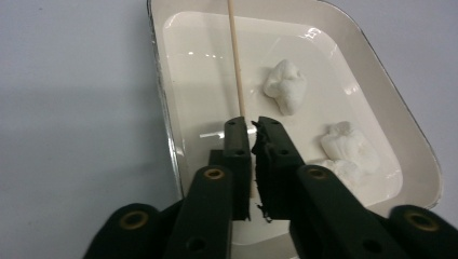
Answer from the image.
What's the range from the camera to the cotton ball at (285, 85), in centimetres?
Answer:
12.7 centimetres
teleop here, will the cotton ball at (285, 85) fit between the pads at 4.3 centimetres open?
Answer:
yes
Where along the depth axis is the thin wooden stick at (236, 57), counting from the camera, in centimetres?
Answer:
14.0 centimetres
